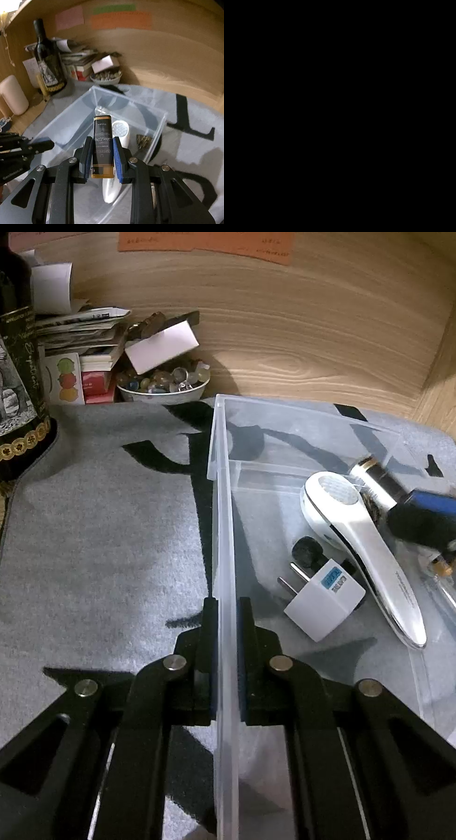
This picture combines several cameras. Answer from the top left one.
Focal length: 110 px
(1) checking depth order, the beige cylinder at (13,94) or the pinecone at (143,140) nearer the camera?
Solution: the pinecone
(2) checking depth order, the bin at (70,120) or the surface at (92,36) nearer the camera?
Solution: the bin at (70,120)
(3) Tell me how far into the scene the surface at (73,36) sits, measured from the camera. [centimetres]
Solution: 33.3 centimetres
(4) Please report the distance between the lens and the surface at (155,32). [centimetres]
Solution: 23.7 centimetres
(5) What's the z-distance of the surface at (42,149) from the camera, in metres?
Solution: 0.138 metres
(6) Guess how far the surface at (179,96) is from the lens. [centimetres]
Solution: 29.8 centimetres
